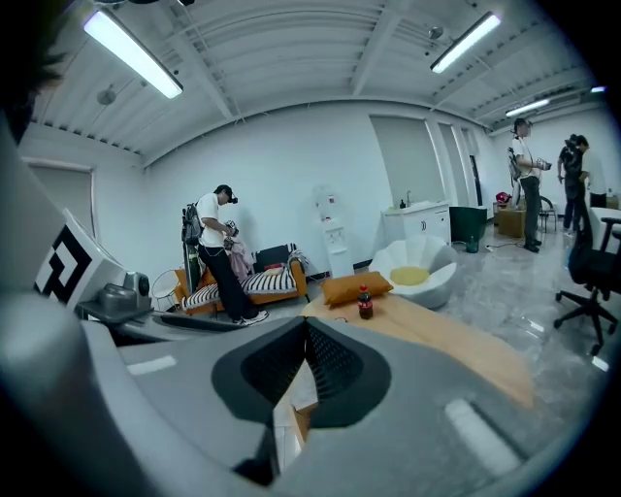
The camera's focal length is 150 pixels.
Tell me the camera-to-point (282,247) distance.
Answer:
About 203 cm.
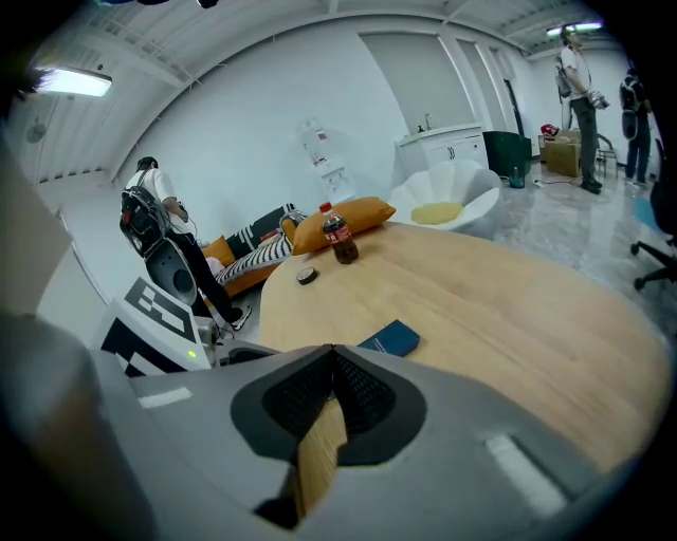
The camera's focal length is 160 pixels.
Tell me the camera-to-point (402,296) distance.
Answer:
About 24 cm.
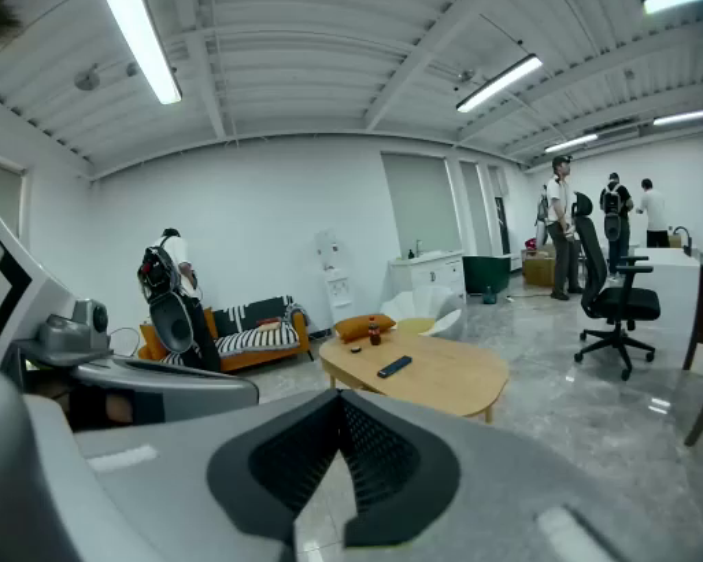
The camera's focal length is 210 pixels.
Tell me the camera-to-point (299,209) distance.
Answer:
About 242 cm.
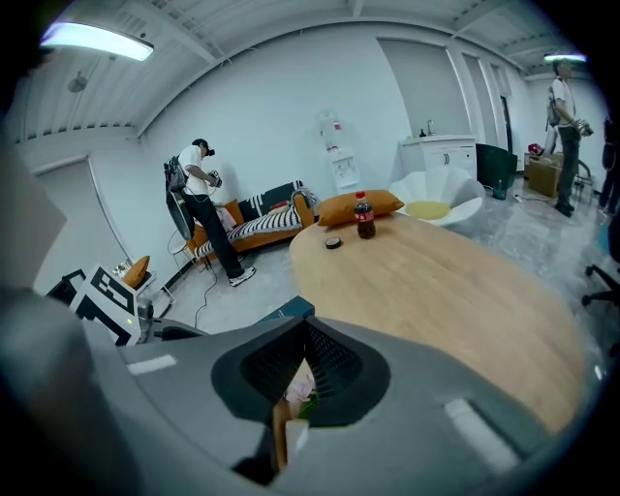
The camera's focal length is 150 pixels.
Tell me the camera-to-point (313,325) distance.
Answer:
About 9 cm.
